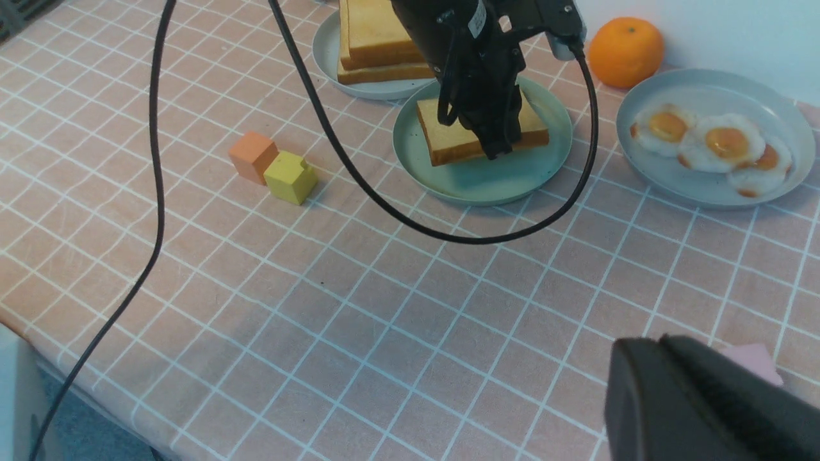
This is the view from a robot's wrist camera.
> How wide is the thin white fried egg located at 658,129 from the gripper's point of view?
A: 13.5 cm
B: 8.4 cm
C: 5.2 cm
C
> I'd like the distance from the camera to the plate located at 710,91.
A: 64.2 cm
B: 32.5 cm
C: 16.4 cm
D: 127.2 cm
A
